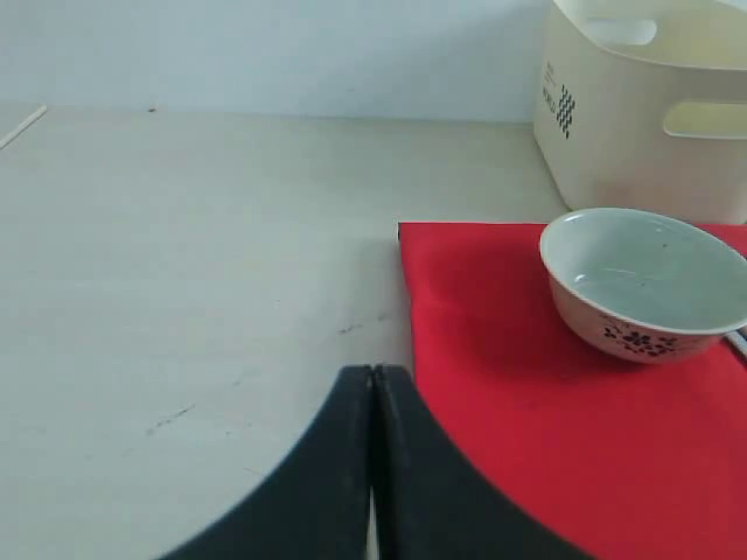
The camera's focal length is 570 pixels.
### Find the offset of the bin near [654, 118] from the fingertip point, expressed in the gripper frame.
You'd move 201 millimetres to the right, 17 millimetres up and 324 millimetres forward.

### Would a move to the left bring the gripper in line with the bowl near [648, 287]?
No

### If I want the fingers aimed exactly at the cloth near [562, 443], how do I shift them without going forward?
Slide 99 millimetres to the right and 129 millimetres down.

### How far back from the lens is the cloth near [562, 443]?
Its depth is about 305 millimetres.

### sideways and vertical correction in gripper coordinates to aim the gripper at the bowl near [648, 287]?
In the gripper's frame, pointing the fingers straight at the bowl near [648, 287] calls for a shift of 186 millimetres to the right and 87 millimetres down.

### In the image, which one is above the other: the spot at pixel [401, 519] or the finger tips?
The finger tips appear above the spot at pixel [401, 519] in the image.

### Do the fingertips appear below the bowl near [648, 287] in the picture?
Yes.

